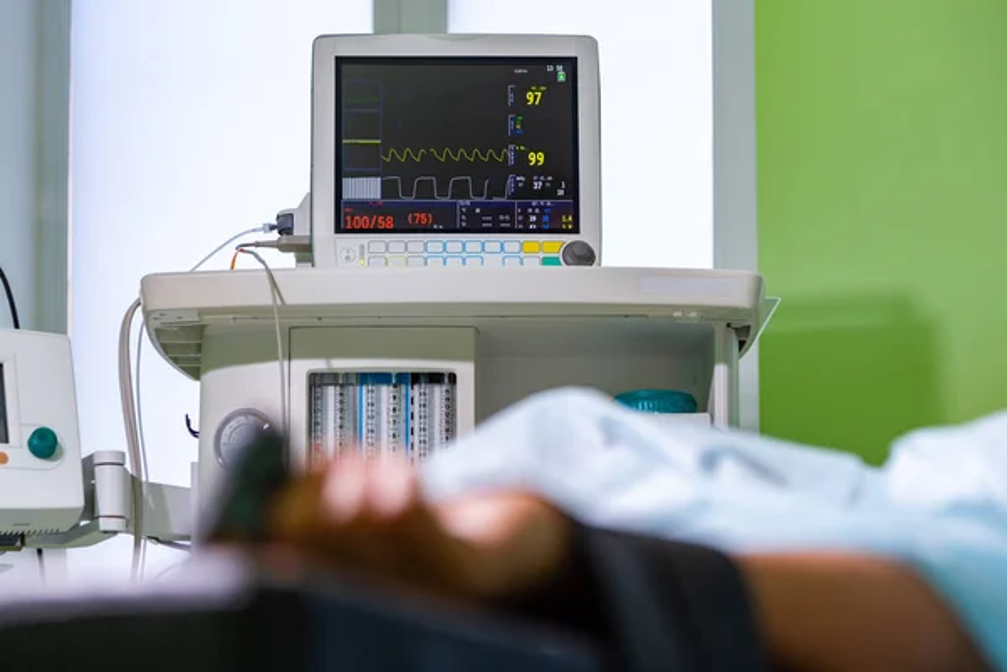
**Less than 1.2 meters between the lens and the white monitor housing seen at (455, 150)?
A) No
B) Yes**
A) No

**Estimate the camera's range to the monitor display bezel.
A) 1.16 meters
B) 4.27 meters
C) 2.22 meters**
C) 2.22 meters

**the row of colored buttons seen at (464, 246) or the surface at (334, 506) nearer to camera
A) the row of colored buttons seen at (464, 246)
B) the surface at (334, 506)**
B) the surface at (334, 506)

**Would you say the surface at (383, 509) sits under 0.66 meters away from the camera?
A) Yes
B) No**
B) No

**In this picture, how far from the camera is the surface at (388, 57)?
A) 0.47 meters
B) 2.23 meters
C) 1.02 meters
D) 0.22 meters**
B) 2.23 meters

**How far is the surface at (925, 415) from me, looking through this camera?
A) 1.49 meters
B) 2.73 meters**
B) 2.73 meters

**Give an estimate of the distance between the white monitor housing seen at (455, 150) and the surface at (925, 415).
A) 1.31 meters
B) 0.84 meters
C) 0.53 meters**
B) 0.84 meters

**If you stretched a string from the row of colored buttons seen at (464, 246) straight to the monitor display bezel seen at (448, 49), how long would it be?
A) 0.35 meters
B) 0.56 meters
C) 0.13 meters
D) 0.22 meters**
D) 0.22 meters

